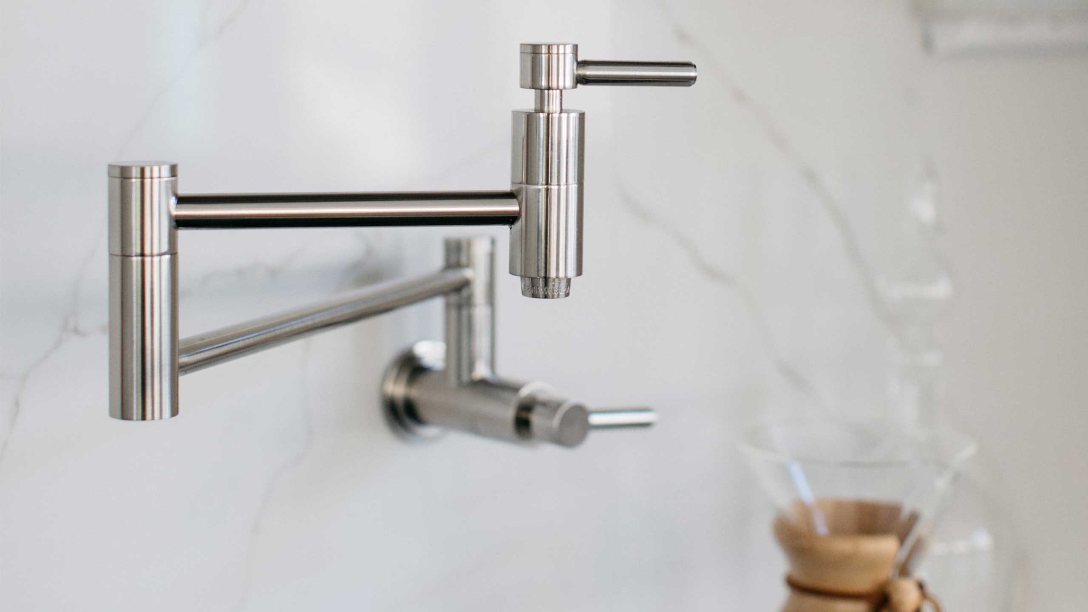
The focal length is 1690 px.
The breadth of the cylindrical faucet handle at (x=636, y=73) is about 1.1 cm.
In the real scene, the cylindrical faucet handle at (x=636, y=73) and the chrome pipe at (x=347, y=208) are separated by 16.7 cm, point to point.
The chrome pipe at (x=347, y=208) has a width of 1.4 cm.
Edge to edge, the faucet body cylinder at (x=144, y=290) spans 3.1 cm.
